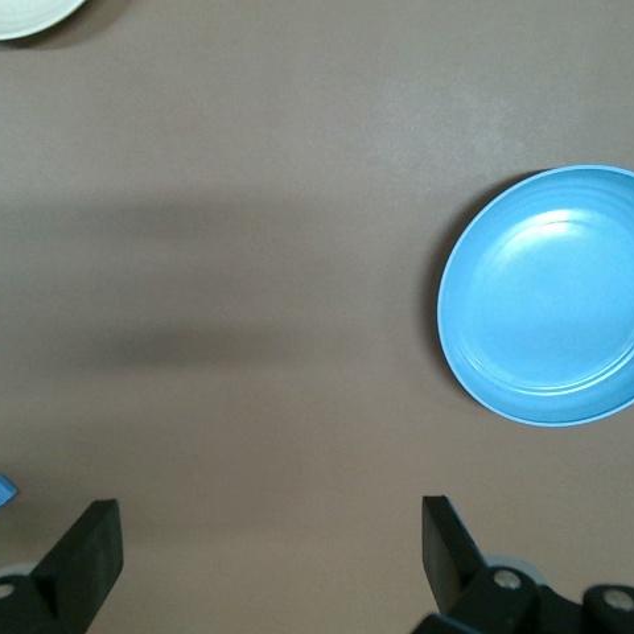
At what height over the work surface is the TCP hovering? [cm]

24.6

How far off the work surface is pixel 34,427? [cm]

0.0

